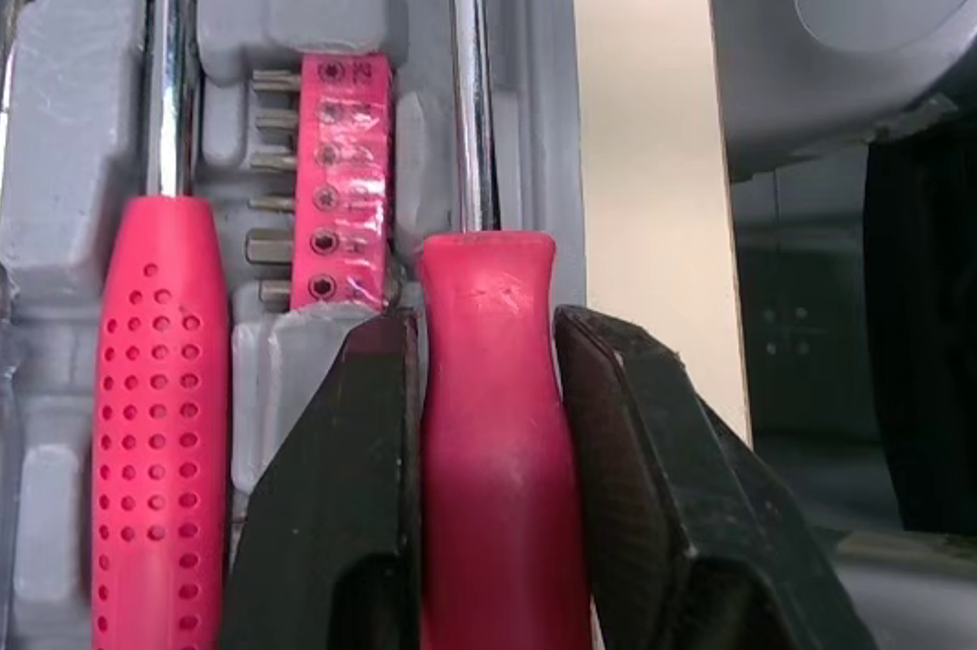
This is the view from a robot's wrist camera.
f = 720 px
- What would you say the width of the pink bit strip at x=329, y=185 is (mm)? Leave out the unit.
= 16
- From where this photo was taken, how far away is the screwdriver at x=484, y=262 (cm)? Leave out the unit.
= 9.0
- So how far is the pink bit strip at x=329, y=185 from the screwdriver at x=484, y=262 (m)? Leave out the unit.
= 0.044
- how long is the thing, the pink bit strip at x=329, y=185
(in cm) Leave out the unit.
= 4.4
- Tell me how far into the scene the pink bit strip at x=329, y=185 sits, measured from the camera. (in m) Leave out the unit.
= 0.124
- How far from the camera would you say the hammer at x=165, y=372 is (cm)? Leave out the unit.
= 11.5
